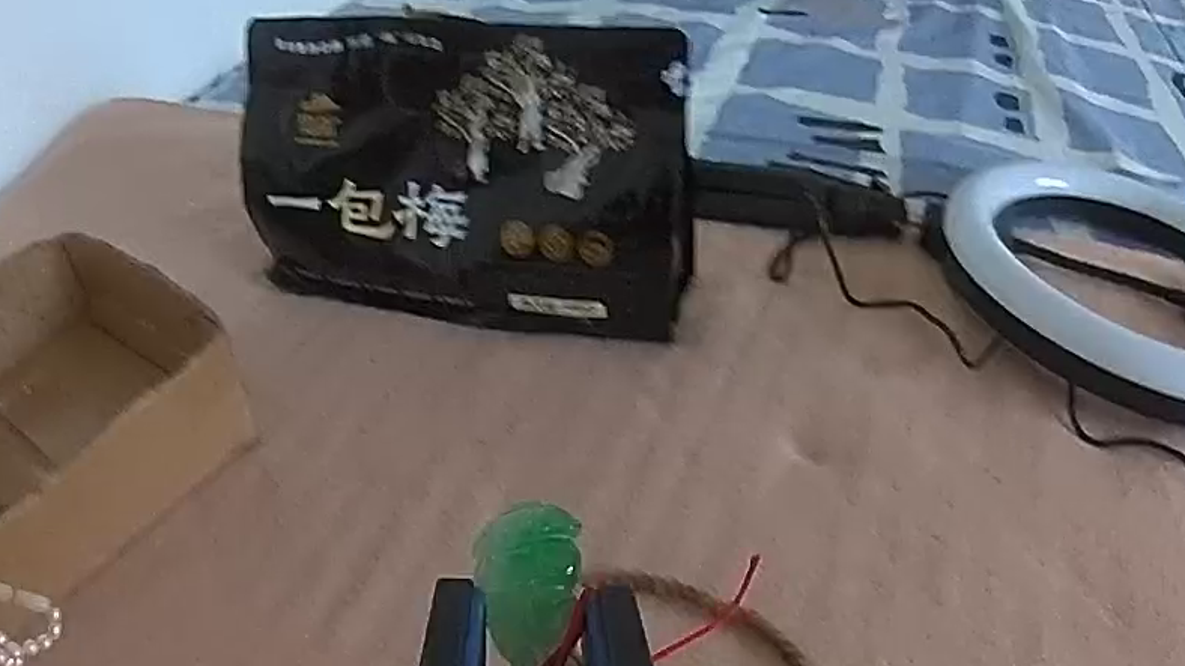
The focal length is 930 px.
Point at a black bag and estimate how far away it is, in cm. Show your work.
Location: (472, 172)
Edges: (461, 321), (475, 22)
Apparent size = sqrt((475 - 461)**2 + (321 - 22)**2) = 299 px
Physical size ~ 15.3 cm
Depth = focal length * physical size / apparent size = 930 * 15.3 / 299 = 47.6 cm
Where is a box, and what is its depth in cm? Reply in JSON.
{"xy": [62, 388], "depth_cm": 44.5}
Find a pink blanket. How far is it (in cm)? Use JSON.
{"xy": [1032, 620], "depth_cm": 31.0}
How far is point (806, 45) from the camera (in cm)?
80.1
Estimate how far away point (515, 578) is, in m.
0.121
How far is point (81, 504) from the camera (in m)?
0.336
